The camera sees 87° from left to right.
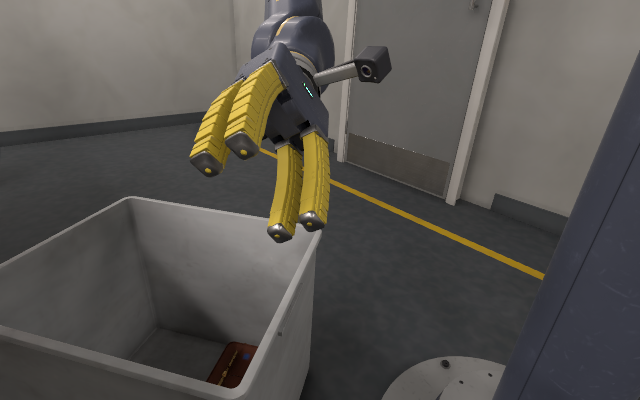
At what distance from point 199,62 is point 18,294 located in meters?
2.875

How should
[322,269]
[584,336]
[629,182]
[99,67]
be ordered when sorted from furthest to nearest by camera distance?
[99,67] > [322,269] > [584,336] > [629,182]

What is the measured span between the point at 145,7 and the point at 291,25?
2.920 meters

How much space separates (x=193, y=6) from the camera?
283.5 cm

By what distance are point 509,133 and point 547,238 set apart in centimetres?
52.6

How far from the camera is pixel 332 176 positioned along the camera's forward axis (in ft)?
6.982

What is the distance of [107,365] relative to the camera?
40.3 centimetres

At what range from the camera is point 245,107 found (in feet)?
0.702

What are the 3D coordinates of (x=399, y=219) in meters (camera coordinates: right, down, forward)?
(0.392, 0.096, 1.655)

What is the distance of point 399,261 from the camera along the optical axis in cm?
133.8

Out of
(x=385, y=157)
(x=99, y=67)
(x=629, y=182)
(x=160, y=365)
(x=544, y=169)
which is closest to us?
(x=629, y=182)

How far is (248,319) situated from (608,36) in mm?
1654

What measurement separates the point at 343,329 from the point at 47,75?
2.717 meters

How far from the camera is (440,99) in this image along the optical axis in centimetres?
174.2

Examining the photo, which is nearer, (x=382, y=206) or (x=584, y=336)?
(x=584, y=336)

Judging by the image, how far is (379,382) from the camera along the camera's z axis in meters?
0.859

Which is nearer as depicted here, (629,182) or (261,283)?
(629,182)

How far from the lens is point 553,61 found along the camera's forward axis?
1437 millimetres

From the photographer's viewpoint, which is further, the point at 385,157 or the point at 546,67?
the point at 385,157

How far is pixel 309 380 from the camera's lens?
854mm

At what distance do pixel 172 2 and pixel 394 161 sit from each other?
7.360ft

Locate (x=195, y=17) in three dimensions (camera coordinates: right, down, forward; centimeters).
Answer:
(-106.6, -156.3, 287.6)

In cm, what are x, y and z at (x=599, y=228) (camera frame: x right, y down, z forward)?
(32.4, 3.3, 38.9)
